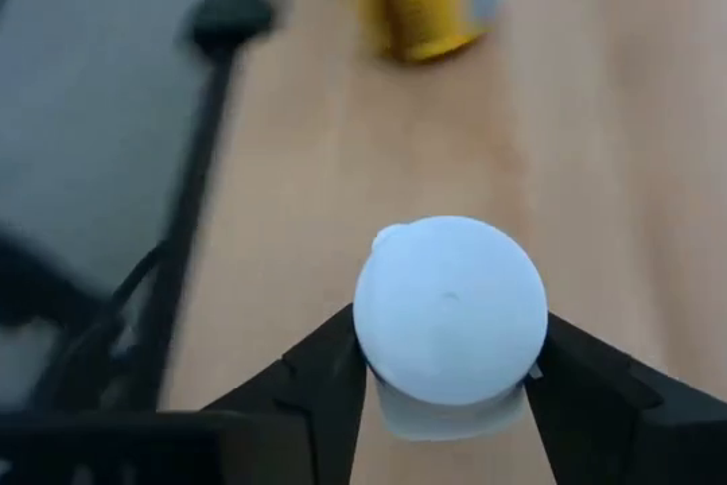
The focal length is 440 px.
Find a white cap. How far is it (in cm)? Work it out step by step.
Location: (450, 309)
Endpoints: (356, 328), (545, 328)
Size in pixels = 545 - 356 = 189 px
Actual size: about 3.7 cm
Depth = focal length * actual size / size in pixels = 440 * 3.7 / 189 = 8.6 cm
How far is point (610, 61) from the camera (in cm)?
21.2
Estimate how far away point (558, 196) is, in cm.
18.9
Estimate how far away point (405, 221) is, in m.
0.196
